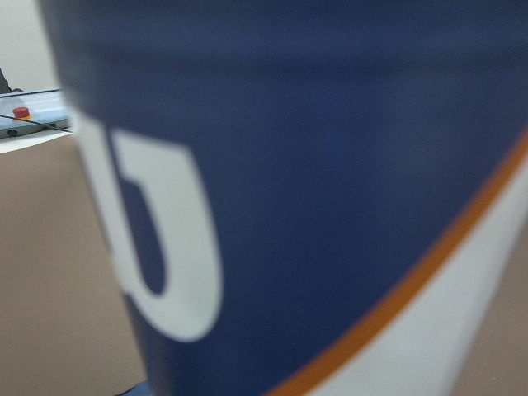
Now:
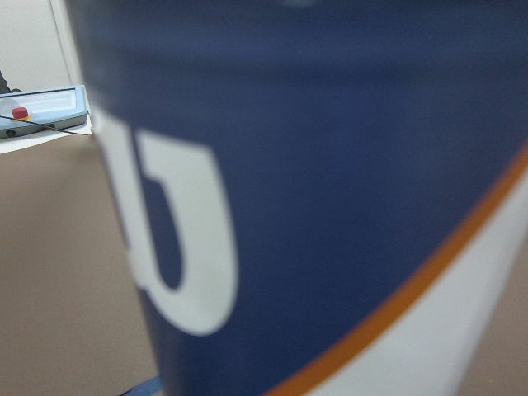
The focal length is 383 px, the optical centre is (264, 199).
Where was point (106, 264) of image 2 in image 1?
[102, 265]
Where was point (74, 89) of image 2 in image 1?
hidden
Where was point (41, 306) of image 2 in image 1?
[36, 307]
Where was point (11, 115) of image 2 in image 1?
[13, 115]
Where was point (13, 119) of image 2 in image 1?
[14, 118]
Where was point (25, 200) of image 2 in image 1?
[22, 200]
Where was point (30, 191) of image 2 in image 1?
[28, 191]
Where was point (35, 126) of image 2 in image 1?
[37, 126]
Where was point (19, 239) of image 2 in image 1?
[16, 239]
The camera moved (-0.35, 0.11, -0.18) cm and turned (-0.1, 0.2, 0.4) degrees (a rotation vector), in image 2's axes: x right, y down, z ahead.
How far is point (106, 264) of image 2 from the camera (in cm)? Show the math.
Match in image 1: (102, 265)
Lens distortion: small
With the camera's turn undone = (102, 265) rotated by (0.1, -0.2, -0.4) degrees = (101, 266)
Shift in x = 101 - 106 = -5 px, too small to triangulate
Depth ≈ 30.7 cm
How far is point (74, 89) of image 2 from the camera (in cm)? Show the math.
Match in image 1: hidden, so can't triangulate
Depth ≈ 97.0 cm
